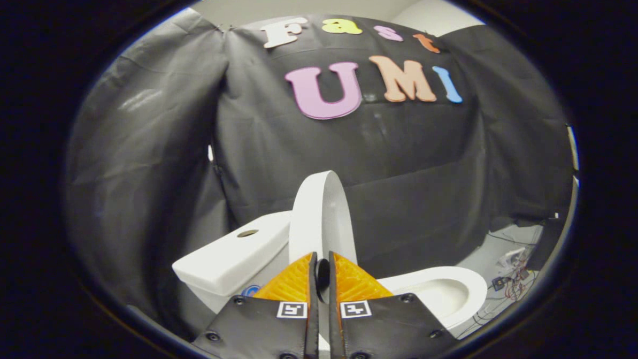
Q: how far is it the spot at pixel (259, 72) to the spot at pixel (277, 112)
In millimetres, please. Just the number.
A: 285
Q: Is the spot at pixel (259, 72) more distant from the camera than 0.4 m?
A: Yes.
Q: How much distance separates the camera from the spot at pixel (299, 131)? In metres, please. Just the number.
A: 0.693
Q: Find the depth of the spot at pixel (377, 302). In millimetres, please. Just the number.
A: 61
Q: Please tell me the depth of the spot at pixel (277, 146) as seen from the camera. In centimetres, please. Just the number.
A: 69.0
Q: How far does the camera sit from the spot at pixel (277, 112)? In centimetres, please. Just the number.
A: 68.3
